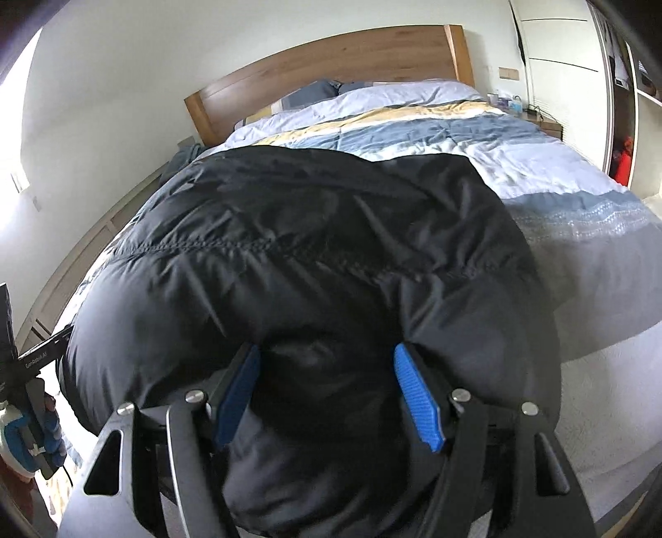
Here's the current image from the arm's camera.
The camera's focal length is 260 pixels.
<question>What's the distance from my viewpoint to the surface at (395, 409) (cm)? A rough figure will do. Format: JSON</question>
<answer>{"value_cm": 10}</answer>
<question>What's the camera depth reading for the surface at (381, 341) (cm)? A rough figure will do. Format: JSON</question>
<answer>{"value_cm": 12}</answer>
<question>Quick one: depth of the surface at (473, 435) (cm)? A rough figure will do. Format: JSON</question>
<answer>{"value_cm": 5}</answer>
